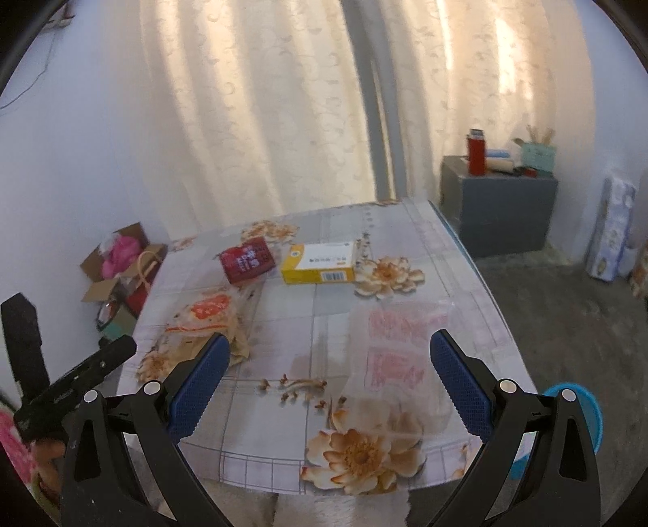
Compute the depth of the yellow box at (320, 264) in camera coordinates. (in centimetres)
37.2cm

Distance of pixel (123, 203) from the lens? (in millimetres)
1076mm

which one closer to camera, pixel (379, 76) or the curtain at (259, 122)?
pixel (379, 76)

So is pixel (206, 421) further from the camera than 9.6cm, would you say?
yes

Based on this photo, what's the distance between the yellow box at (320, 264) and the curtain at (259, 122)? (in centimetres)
91.2cm

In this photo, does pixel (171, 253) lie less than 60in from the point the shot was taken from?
yes

